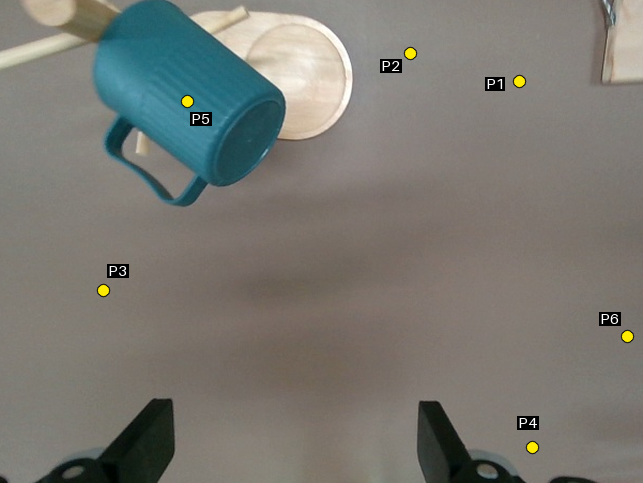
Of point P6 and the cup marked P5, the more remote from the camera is point P6.
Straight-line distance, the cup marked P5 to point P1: 43.1 centimetres.
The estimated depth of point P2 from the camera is 49.4 centimetres.
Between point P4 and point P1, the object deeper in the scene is point P4.
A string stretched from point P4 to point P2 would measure 63.1 centimetres.
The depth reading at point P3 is 55.5 centimetres.
